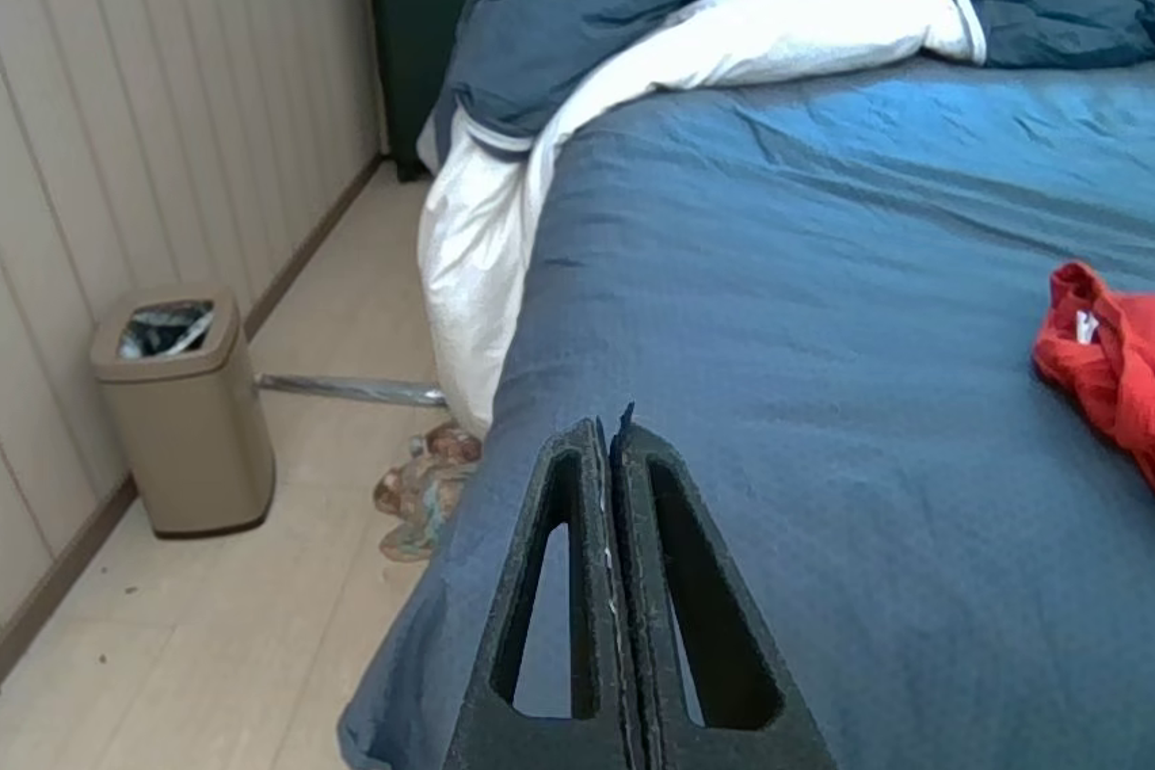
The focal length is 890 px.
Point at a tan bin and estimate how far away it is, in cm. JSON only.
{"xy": [180, 399], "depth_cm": 107.9}
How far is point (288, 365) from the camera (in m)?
1.52
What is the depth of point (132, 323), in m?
1.14
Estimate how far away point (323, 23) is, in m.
1.78
